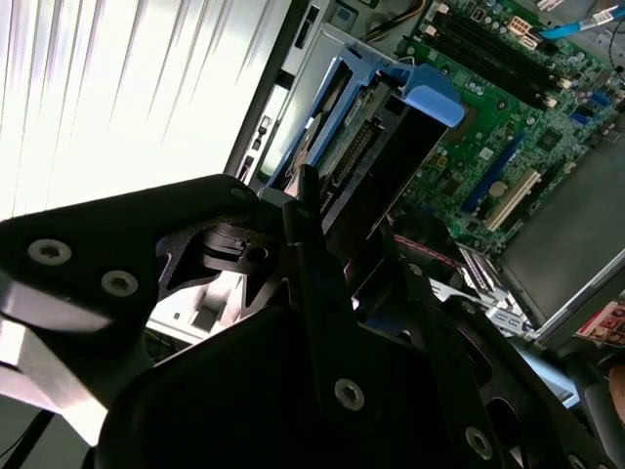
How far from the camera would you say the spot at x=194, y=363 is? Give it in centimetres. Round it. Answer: 7 centimetres
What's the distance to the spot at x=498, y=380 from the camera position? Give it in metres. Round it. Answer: 0.10 metres
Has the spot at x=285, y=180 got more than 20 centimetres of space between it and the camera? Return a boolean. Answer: true
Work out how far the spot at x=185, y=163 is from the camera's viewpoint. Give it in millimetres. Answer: 479 millimetres
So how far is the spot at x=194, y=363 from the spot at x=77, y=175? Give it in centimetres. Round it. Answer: 52 centimetres
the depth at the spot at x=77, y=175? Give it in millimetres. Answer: 492 millimetres
